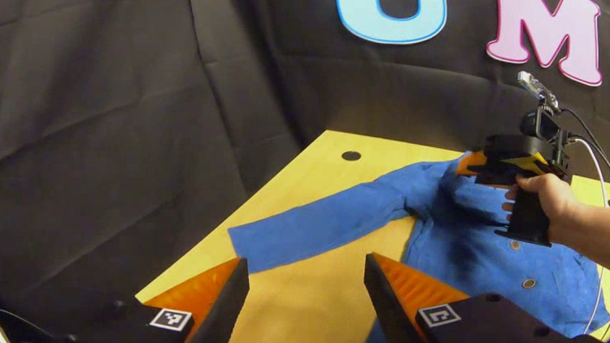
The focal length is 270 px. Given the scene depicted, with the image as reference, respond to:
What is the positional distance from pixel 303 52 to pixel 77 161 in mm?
770

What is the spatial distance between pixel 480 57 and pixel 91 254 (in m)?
1.279

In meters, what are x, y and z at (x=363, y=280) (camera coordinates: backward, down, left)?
(-0.379, 0.199, -0.094)

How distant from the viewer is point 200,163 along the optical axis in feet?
2.798

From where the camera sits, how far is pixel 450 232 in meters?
0.412

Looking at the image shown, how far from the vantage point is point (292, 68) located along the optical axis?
794 millimetres

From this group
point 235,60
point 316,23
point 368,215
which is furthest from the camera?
point 235,60

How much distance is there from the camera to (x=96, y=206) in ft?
1.894

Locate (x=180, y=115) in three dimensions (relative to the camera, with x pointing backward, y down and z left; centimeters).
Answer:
(-74.7, -20.3, 39.9)

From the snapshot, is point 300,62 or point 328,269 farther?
point 300,62

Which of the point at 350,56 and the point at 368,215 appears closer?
the point at 368,215

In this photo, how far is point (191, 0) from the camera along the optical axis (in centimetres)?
61.3

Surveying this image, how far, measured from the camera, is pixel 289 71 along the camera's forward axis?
808 millimetres

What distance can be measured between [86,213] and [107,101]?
0.374 m

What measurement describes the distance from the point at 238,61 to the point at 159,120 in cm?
34.9

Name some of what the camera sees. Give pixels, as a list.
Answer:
- blue jacket (513, 267)

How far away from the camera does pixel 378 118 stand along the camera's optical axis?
76.4cm

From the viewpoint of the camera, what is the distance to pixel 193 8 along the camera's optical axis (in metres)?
0.634
